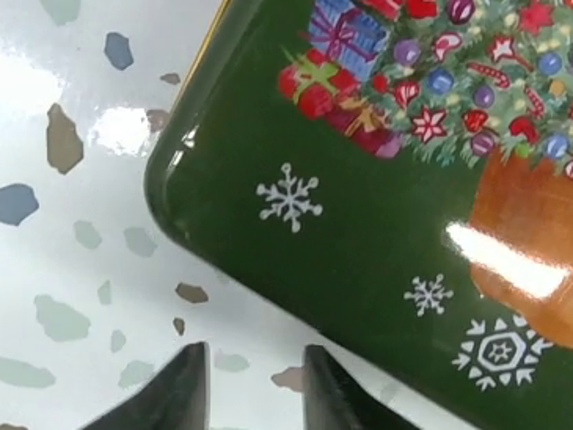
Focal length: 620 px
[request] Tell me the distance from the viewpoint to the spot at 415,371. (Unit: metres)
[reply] About 0.126 metres.
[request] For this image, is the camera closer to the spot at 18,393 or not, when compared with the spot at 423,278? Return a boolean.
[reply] false
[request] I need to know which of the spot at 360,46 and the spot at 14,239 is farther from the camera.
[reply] The spot at 14,239, it's more distant.
